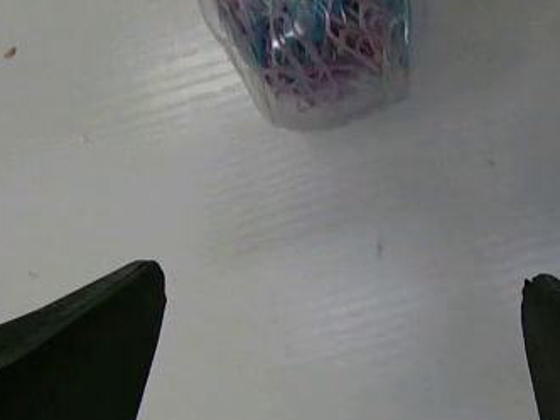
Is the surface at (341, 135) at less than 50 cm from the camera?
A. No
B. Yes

B

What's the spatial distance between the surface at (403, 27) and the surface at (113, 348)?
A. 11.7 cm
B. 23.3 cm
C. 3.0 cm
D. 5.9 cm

A

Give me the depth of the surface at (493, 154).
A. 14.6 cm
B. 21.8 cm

B

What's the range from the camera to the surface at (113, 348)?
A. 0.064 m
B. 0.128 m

B

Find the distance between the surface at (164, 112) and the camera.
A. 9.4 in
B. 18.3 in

A

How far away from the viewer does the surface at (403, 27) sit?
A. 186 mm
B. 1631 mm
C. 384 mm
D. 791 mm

A

